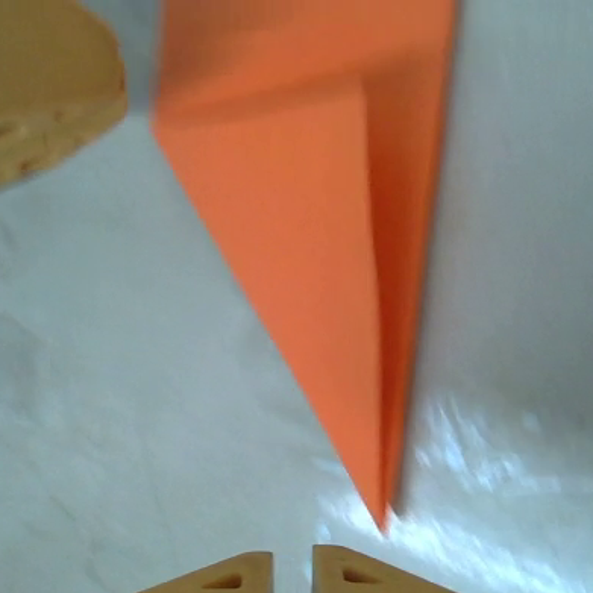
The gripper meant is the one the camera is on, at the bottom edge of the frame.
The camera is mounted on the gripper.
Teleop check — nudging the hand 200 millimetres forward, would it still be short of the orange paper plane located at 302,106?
no
